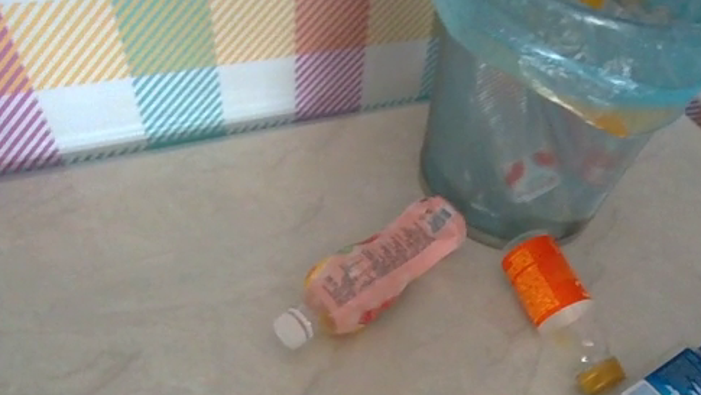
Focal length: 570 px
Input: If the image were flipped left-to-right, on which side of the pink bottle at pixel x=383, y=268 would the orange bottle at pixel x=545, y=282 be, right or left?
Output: left
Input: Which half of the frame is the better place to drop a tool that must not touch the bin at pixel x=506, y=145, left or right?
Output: left
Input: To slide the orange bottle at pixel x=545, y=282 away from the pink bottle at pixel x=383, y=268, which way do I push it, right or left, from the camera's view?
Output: right
